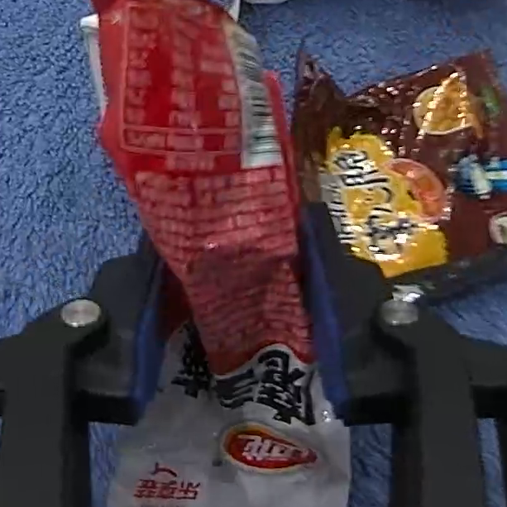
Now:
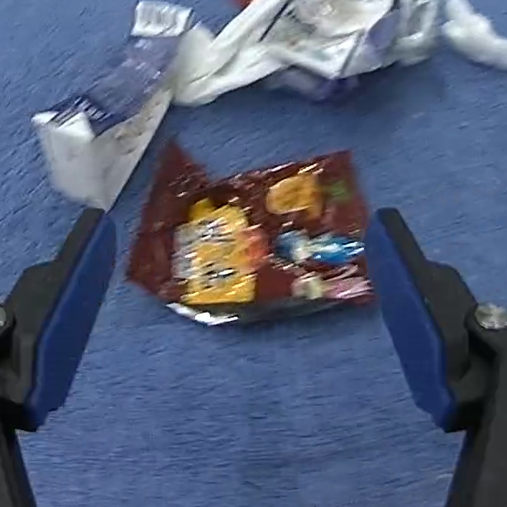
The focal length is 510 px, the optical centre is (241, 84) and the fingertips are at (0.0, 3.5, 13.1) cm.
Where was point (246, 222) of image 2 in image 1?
[392, 153]
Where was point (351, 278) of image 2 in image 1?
out of view
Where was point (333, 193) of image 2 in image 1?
[487, 104]
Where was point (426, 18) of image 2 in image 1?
out of view
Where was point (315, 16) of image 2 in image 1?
out of view
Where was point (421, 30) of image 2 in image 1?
out of view
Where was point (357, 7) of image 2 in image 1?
out of view
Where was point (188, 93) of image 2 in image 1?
out of view
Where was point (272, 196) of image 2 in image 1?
[420, 113]
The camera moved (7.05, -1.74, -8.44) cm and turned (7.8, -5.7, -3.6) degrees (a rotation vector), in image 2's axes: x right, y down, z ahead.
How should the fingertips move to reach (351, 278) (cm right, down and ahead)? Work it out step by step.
In image 1: out of view, so can't triangulate
Depth by eye ≈ 22.7 cm
Right of the camera ≈ 5.3 cm
Down from the camera ≈ 9.3 cm
From the fingertips = (right, down, depth) - fingertips = (5.3, 9.3, 22.7) - (0.0, 3.5, 13.1) = (5.3, 5.8, 9.6) cm
Is that point where the fingertips would close? no
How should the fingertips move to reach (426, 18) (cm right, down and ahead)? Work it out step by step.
In image 1: out of view, so can't triangulate
Depth by eye ≈ 33.9 cm
Right of the camera ≈ 13.0 cm
Down from the camera ≈ -4.6 cm
From the fingertips = (right, down, depth) - fingertips = (13.0, -4.6, 33.9) - (0.0, 3.5, 13.1) = (13.0, -8.1, 20.8) cm
Is that point where the fingertips would close? no
